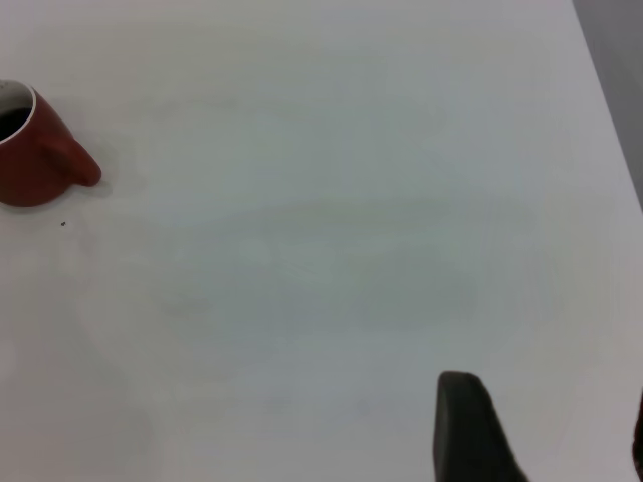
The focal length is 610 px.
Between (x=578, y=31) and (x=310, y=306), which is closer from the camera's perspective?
(x=310, y=306)

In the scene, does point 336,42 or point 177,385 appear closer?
point 177,385

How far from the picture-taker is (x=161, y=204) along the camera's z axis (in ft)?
1.46

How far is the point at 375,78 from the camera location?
49.4 cm

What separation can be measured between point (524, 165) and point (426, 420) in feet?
0.67

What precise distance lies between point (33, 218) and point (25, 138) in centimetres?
7.0

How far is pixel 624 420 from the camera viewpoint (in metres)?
0.36

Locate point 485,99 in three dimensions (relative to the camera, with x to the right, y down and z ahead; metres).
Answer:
(0.133, -0.115, 0.482)

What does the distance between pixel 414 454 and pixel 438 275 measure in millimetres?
118

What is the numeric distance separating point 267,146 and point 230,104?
0.05 m

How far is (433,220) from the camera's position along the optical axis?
43.3 cm

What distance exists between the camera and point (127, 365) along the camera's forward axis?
0.39 metres

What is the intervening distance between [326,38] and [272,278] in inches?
8.83

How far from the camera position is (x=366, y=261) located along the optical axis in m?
0.42

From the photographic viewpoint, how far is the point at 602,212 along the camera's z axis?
1.415 feet

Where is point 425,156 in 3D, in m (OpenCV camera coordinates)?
(0.082, -0.068, 0.459)

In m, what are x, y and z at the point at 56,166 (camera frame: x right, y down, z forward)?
(-0.179, -0.056, 0.427)

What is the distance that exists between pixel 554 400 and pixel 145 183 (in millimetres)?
314

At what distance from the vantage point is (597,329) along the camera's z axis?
0.39 m

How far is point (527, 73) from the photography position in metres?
0.49
